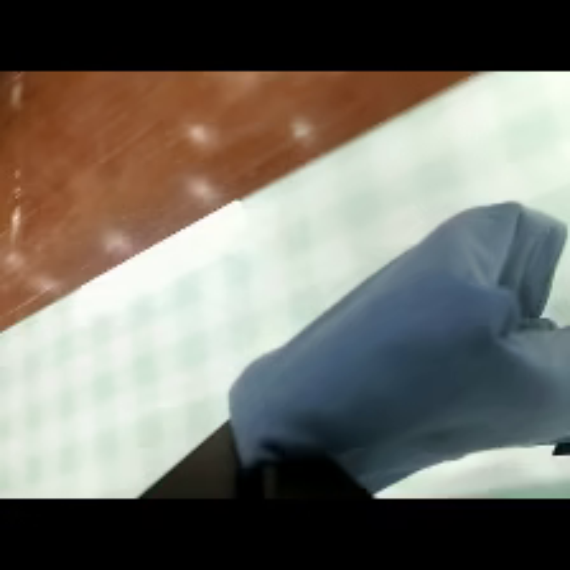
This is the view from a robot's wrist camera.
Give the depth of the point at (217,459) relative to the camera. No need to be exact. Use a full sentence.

In this image, the depth of the point at (217,459) is roughly 16 centimetres.

